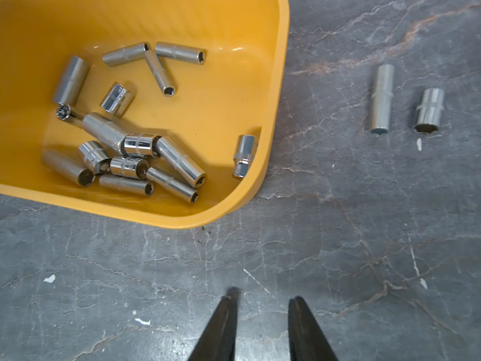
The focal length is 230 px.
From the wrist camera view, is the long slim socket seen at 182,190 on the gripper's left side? yes
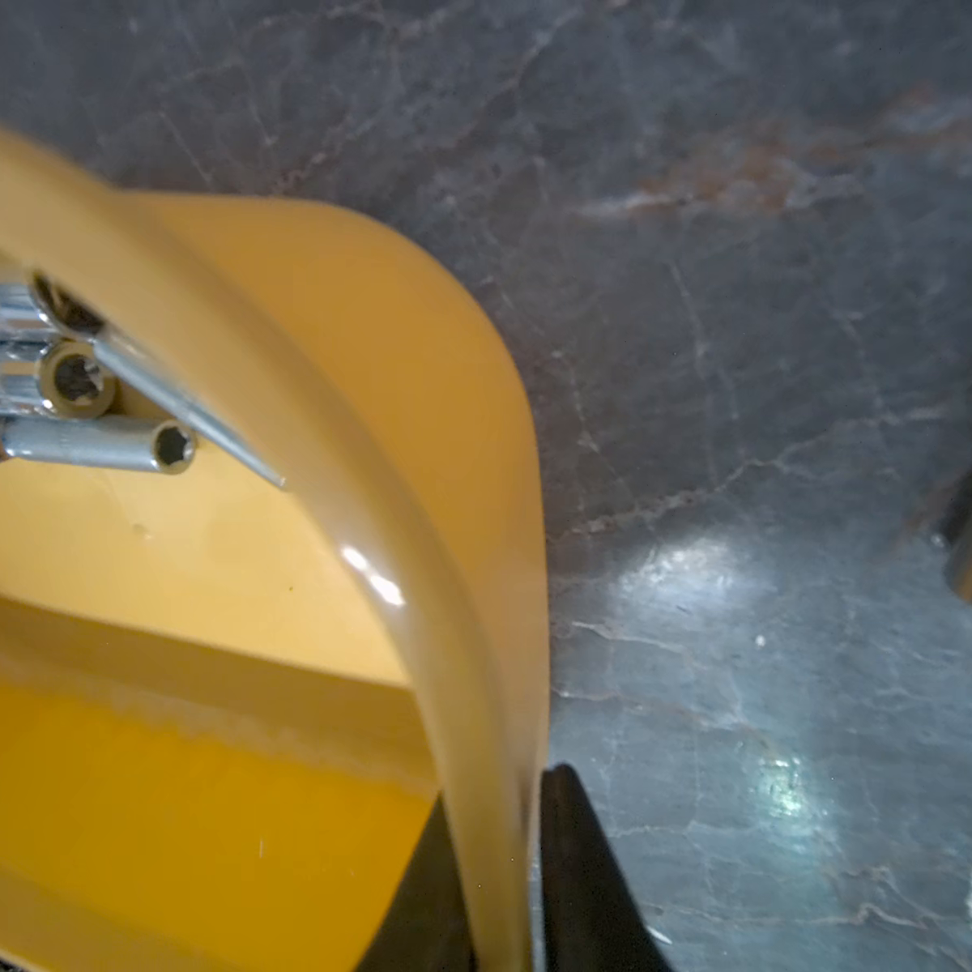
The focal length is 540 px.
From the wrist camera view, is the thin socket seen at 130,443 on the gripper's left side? yes
